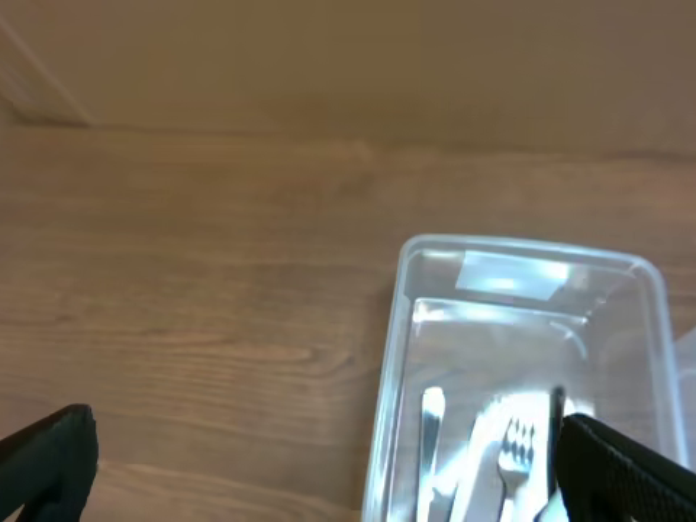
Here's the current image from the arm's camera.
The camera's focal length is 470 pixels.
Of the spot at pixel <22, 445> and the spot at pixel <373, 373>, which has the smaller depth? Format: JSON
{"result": "spot at pixel <22, 445>"}
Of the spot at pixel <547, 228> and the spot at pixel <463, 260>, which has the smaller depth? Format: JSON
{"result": "spot at pixel <463, 260>"}
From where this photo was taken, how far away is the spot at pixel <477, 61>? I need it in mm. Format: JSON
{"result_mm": 429}
